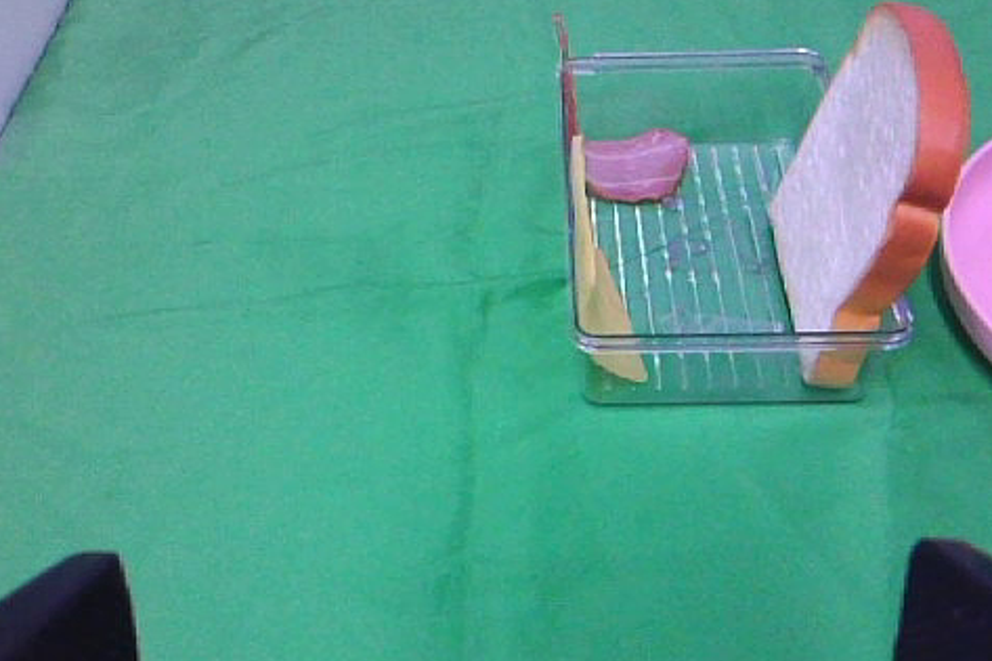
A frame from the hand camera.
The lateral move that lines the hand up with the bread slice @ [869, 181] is 14.0 centimetres right.
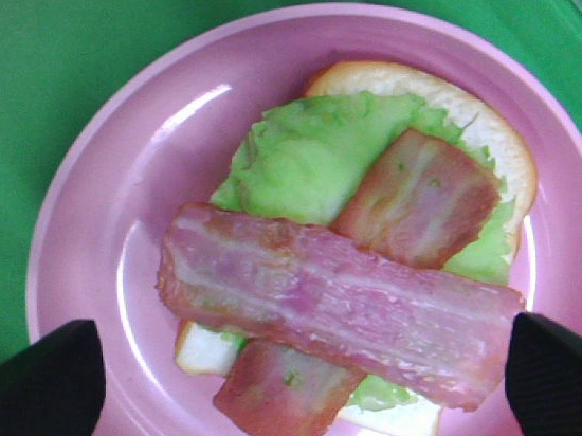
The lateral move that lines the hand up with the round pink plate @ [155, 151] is 5.2 centimetres left.
